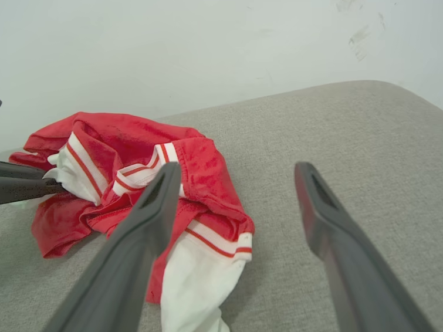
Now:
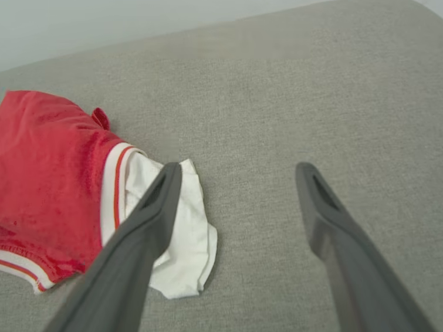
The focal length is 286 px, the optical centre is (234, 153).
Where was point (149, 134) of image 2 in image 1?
hidden
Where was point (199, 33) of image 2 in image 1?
[195, 114]
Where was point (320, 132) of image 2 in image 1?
hidden
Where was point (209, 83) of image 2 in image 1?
hidden
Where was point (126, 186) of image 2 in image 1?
hidden
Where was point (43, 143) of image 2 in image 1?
moved
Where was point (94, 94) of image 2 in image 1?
hidden
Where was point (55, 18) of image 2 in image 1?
[54, 102]
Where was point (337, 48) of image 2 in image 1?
[330, 126]
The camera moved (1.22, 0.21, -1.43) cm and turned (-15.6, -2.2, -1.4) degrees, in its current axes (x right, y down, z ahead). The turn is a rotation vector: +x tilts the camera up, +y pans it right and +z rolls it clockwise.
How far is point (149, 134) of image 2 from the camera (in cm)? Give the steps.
Same point in image 1: hidden, so can't triangulate
Depth: about 30.4 cm
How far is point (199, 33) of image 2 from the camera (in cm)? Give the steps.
Same point in image 1: (195, 114)
Lens distortion: small
Without the rotation = (195, 114) rotated by (15.6, 2.2, 1.4) degrees = (206, 29)
Disparity in x = 206 - 199 = 7 px, too small to triangulate
Depth: about 44.0 cm
